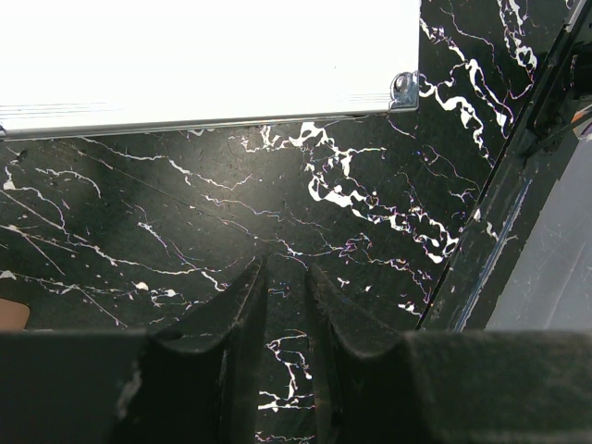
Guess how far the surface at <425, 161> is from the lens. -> The depth is 14.8 inches.
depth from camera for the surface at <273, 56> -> About 4.6 inches from the camera.
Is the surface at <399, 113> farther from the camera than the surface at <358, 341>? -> yes
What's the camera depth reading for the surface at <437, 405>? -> It's 1.2 inches away.
